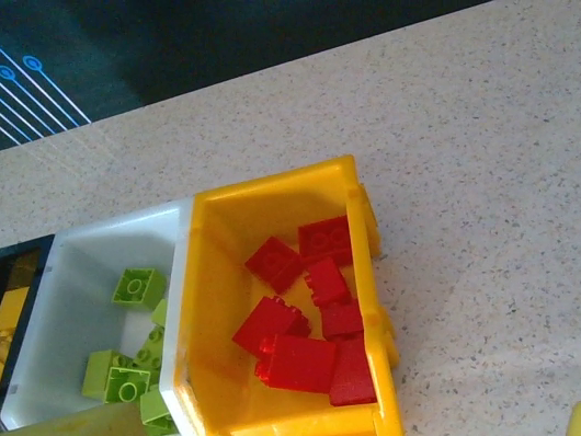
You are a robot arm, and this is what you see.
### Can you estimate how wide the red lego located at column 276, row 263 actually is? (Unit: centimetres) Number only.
4

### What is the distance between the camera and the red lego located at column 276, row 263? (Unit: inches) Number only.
13

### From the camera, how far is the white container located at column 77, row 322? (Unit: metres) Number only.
0.32

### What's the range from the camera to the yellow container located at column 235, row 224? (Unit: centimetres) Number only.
33

